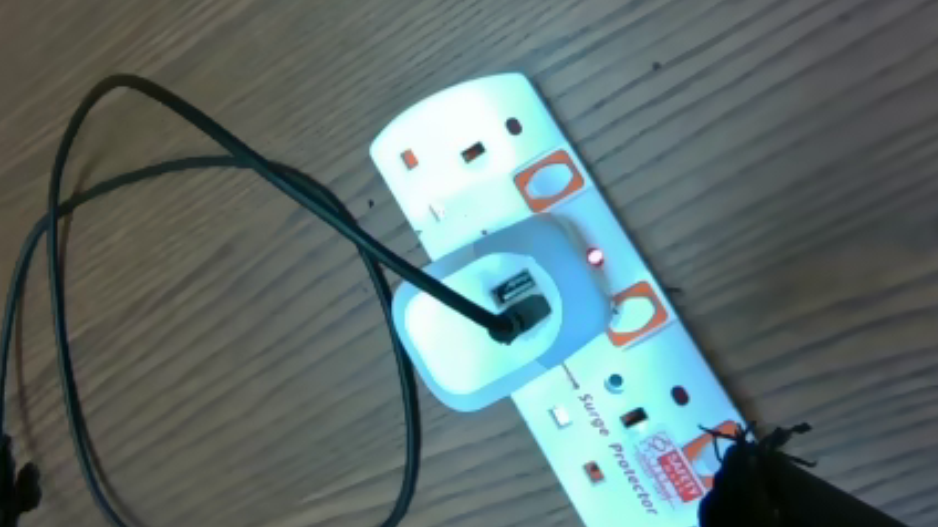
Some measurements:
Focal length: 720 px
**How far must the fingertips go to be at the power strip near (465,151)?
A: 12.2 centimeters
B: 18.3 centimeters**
B

